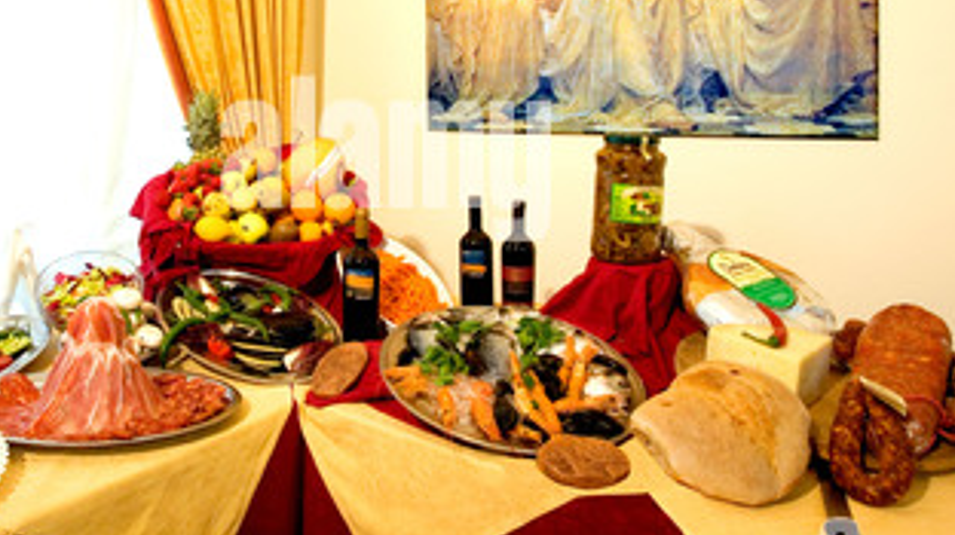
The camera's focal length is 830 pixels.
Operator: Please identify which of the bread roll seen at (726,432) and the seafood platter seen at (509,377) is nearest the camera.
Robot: bread roll
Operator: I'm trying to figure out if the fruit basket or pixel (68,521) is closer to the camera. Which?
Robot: pixel (68,521)
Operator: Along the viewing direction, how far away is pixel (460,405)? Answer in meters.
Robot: 1.50
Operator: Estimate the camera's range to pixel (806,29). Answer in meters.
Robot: 1.85
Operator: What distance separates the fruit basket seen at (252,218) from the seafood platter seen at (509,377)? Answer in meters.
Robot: 0.78
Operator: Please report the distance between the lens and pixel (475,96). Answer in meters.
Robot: 2.43
